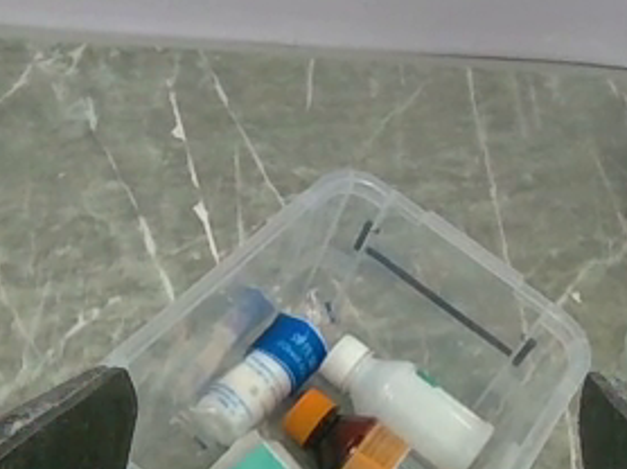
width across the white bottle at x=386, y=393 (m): 0.032
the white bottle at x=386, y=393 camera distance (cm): 48.5
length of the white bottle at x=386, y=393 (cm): 9.9
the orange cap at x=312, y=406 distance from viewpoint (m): 0.468
